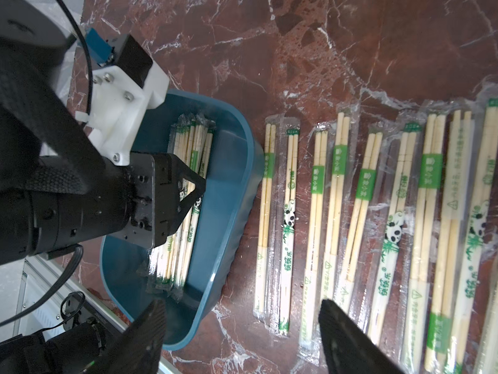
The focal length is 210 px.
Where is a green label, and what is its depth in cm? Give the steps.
Position in the image: (366, 181)
Edges: (363, 199), (368, 169)
Size in the image = sqrt((368 - 363)^2 + (199 - 169)^2) = 30 px
True size: about 2.7 cm
Depth = focal length * true size / size in the image = 210 * 2.7 / 30 = 18.9 cm
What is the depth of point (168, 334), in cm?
22.3
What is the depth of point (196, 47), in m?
0.295
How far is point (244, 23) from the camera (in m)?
0.262
